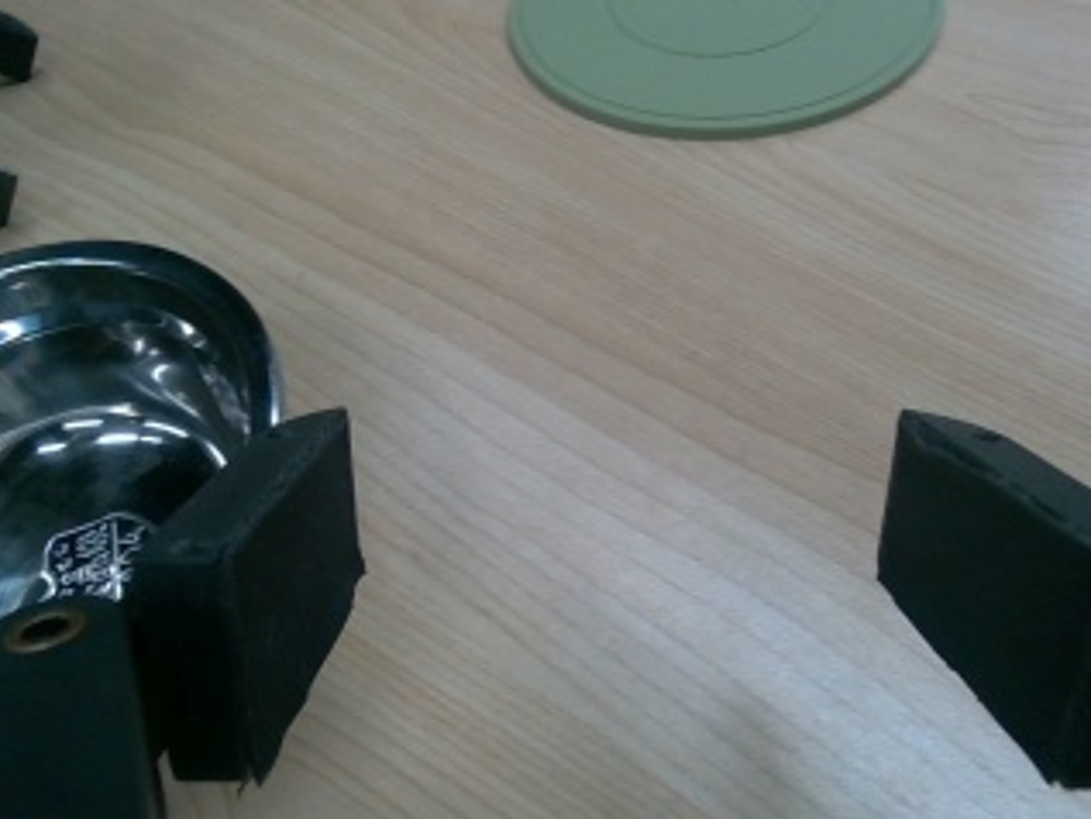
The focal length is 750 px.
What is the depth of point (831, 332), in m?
0.201
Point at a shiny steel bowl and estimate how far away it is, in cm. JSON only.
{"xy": [49, 387], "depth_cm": 19.5}
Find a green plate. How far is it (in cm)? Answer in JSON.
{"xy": [669, 67], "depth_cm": 26.4}
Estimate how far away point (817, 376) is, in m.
0.194
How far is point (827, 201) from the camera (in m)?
0.226
